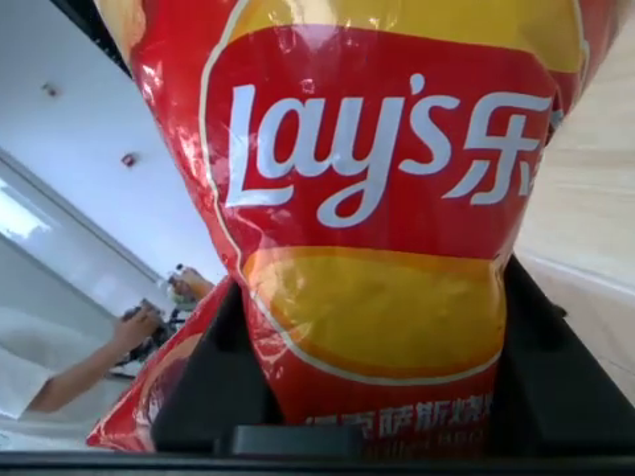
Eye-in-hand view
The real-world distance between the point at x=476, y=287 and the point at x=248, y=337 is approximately 4.3cm.
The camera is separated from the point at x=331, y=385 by 7.1cm.
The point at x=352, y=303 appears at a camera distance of 6.8cm.
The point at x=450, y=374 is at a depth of 7.2cm.
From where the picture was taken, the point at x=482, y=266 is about 6.9cm away.
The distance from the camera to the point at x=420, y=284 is 6.8cm.
